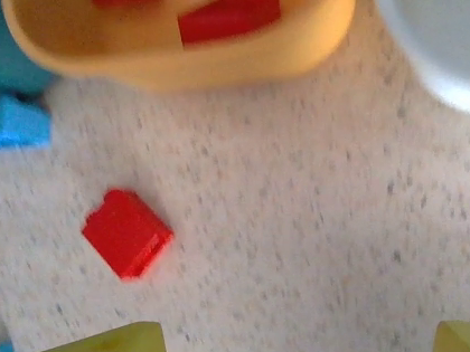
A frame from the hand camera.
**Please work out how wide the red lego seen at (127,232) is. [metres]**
0.039m

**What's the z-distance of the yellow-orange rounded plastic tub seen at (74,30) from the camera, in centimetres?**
22.3cm

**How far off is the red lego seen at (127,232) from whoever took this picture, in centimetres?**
22.3cm

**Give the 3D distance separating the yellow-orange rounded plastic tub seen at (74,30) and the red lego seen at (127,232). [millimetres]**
108mm

